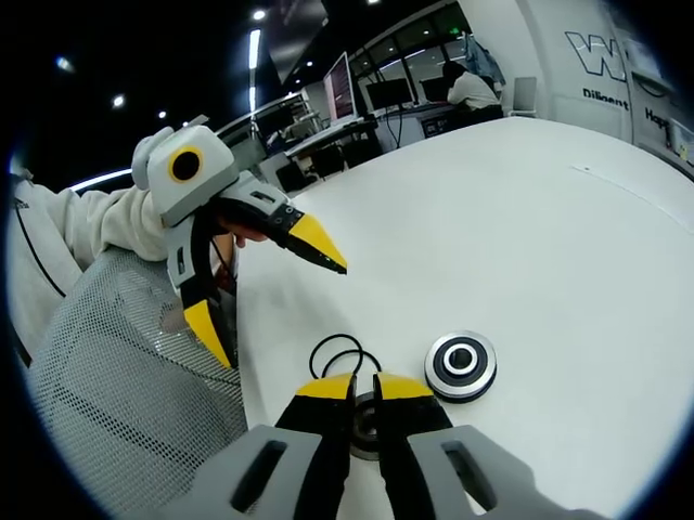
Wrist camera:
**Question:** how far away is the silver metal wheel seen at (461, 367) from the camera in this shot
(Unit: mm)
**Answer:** 107 mm

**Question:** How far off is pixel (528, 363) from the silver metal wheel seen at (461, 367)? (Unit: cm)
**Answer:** 5.1 cm

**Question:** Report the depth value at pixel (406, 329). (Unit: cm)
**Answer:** 16.3 cm

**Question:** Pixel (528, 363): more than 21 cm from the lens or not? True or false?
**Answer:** false

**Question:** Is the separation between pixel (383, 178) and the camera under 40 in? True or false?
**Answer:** true

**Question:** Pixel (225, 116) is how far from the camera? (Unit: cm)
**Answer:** 335.1 cm

